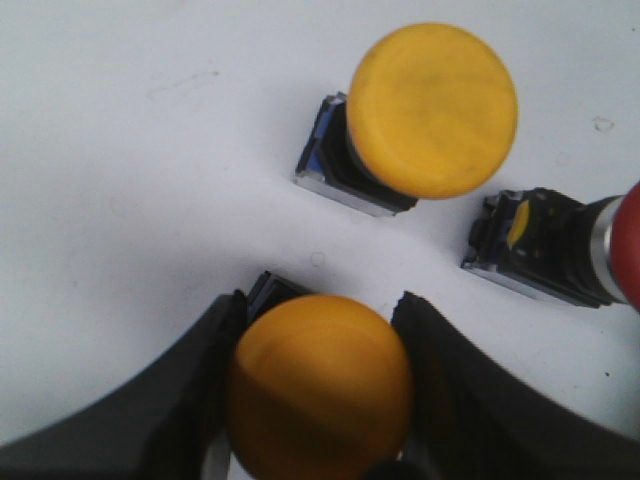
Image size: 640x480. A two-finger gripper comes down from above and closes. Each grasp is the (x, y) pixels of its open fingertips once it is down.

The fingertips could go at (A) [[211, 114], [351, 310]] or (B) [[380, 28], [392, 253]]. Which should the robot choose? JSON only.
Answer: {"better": "B", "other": "misses"}

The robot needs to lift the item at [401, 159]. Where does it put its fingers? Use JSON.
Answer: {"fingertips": [[330, 42], [455, 233]]}

